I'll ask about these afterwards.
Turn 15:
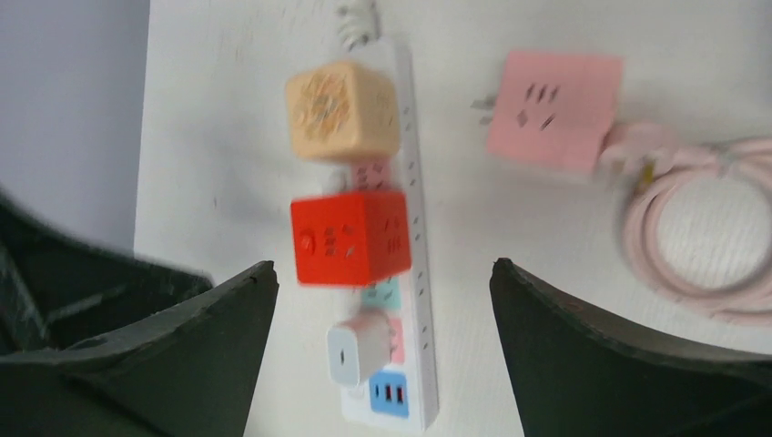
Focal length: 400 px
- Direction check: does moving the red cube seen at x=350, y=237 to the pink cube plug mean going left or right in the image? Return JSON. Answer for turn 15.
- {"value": "right"}
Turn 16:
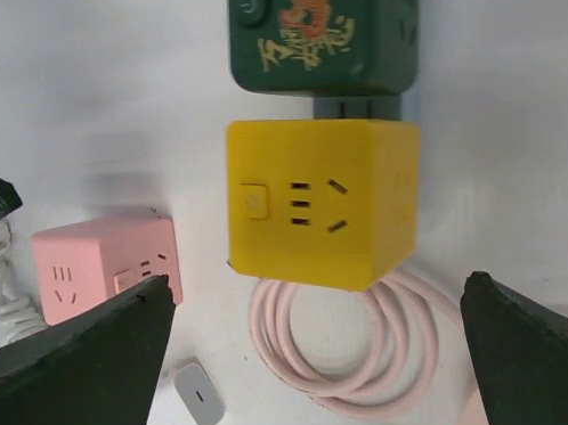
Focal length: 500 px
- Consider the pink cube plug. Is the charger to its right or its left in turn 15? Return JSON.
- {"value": "left"}
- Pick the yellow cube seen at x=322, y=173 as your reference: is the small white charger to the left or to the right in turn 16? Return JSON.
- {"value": "left"}
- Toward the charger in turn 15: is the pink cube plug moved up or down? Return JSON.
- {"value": "down"}
